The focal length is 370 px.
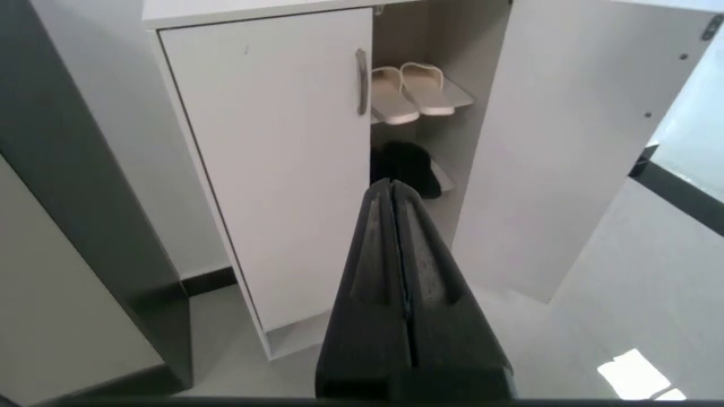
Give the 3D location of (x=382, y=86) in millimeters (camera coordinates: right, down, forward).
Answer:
(40, -206, 627)

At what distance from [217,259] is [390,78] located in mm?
610

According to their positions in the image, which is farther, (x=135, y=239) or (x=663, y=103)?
(x=135, y=239)

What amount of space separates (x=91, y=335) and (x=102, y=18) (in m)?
0.477

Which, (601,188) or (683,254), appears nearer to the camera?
(601,188)

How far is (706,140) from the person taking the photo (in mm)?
1140

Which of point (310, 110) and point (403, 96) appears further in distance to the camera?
point (403, 96)

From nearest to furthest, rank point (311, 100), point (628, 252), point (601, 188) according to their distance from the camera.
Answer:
point (311, 100)
point (601, 188)
point (628, 252)

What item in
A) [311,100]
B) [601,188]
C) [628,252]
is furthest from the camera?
[628,252]

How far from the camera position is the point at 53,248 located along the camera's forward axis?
17.98 inches

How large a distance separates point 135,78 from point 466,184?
60.2 cm

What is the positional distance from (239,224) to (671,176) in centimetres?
141.8

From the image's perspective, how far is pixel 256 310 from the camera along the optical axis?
0.685m

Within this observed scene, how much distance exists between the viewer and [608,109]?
0.501 metres

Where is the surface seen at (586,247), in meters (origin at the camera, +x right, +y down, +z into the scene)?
(0.642, 0.105, 1.049)

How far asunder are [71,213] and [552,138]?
0.674 meters

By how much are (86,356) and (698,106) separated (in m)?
1.672

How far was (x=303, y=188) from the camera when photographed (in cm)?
54.0

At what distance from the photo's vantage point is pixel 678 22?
1.354ft

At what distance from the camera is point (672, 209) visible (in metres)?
1.159

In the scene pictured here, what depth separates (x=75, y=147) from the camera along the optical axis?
530mm

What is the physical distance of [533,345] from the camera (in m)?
0.873

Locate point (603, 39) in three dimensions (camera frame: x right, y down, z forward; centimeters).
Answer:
(30.1, -21.0, 45.7)
